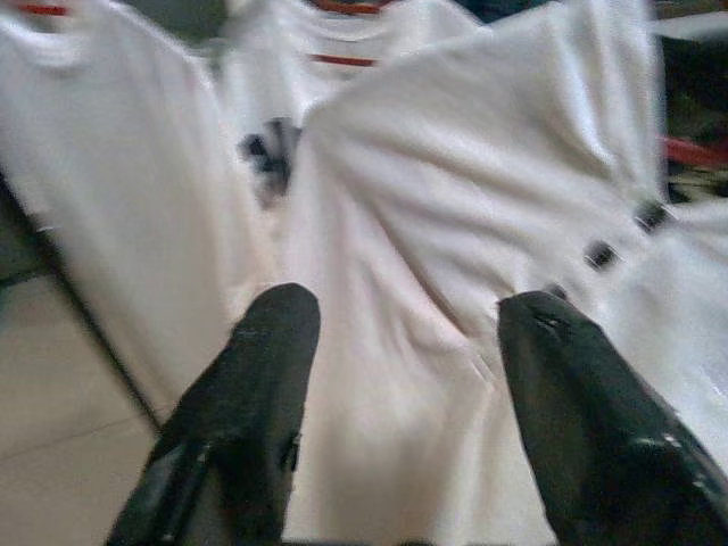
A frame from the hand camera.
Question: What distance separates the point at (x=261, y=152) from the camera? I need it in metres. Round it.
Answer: 0.65 metres

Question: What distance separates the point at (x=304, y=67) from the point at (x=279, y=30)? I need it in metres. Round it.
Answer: 0.05 metres

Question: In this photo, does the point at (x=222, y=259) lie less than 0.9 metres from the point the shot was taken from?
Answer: Yes

